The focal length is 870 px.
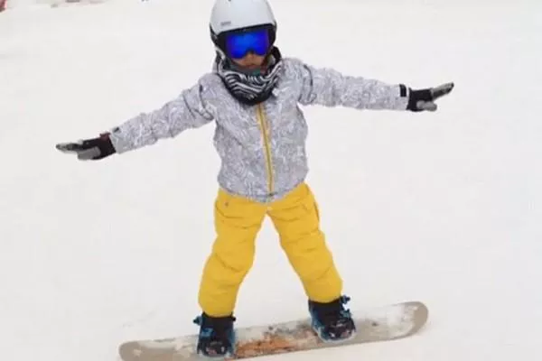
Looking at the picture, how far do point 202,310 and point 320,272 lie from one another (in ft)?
0.89

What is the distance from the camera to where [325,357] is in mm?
1865

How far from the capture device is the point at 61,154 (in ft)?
9.39

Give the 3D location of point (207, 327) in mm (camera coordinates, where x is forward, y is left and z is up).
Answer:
(1851, 136, -313)

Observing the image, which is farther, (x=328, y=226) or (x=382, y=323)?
(x=328, y=226)

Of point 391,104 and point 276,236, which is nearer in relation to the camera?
point 391,104

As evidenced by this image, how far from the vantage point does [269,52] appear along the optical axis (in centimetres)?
157

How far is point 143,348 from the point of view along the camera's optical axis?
6.16 ft

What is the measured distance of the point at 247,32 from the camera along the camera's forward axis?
1.53 meters

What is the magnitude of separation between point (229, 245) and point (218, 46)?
0.40 m

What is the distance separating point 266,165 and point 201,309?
446 millimetres

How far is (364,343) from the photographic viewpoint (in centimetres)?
189

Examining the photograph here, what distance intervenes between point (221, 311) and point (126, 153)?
1112mm

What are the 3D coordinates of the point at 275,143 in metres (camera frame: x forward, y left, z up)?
(1.61, -0.01, 0.07)

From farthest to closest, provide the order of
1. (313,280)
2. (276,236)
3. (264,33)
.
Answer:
(276,236)
(313,280)
(264,33)

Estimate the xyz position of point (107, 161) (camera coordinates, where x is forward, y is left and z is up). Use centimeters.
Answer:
(277, 52, 6)

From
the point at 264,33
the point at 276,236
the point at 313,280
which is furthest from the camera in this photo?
the point at 276,236

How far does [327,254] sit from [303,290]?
320 mm

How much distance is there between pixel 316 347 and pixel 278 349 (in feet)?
0.27

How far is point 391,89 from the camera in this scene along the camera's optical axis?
1644 mm

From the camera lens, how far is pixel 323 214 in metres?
2.42

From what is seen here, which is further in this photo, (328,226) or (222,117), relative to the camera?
(328,226)

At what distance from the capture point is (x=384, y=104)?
165 cm
